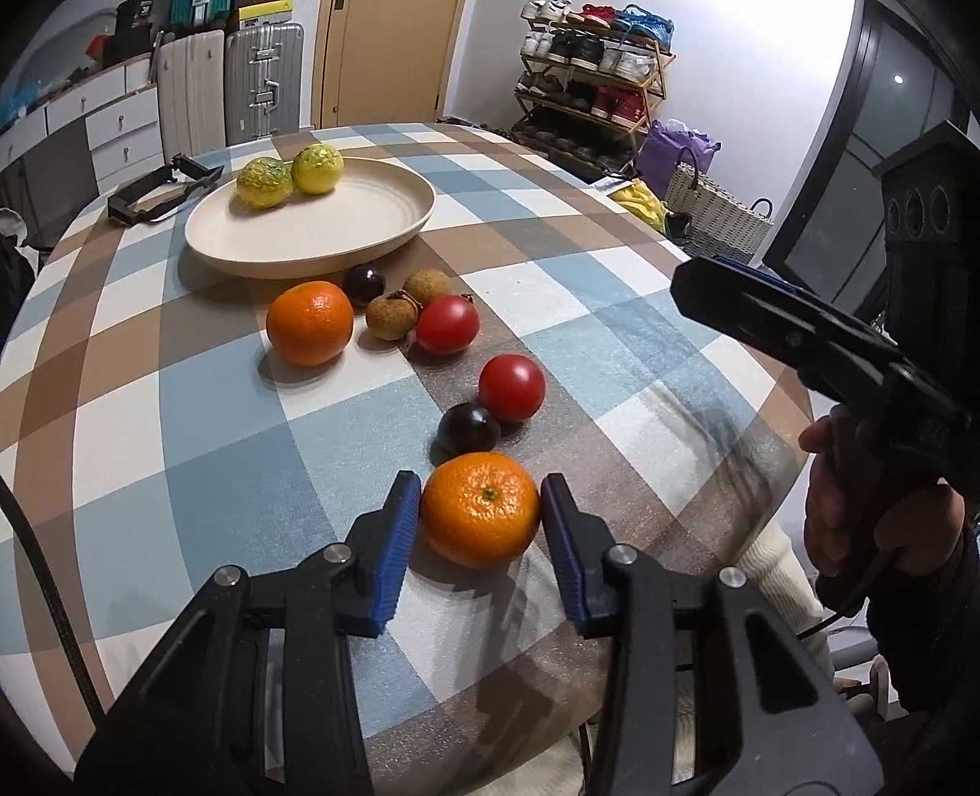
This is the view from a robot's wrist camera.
Using depth, how far is the red tomato seen at (512, 387) from the cream plate seen at (343, 227), in inches?
Approximately 7.6 inches.
I'm curious how wide the red tomato is. Use inches.
I'd say 1.1 inches.
Tell me how far into the scene the red tomato sits, measured from the camera. Use inches.
6.1 inches.
Figure out whether the orange or the dark plum is nearer the camera.
The orange is closer to the camera.
